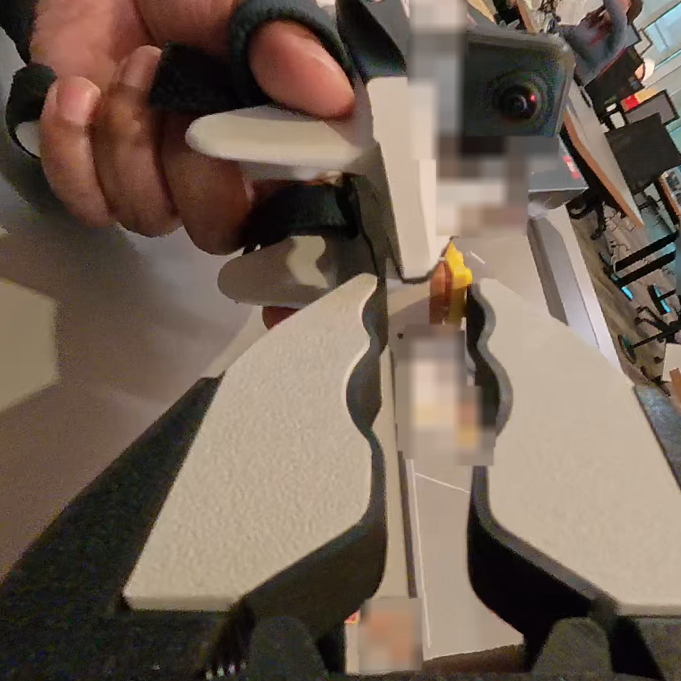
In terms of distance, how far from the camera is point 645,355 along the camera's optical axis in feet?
14.799

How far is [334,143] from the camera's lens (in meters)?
0.139

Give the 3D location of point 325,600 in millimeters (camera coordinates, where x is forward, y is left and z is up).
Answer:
(72, 1, -31)

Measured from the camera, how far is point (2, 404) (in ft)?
0.627

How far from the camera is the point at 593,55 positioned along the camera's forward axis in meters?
3.197

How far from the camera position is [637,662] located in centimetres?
5.7

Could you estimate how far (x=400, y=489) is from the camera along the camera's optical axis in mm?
298

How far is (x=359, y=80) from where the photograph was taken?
0.152m

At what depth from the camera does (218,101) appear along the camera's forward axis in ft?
0.559

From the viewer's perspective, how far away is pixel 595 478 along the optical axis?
0.242 ft
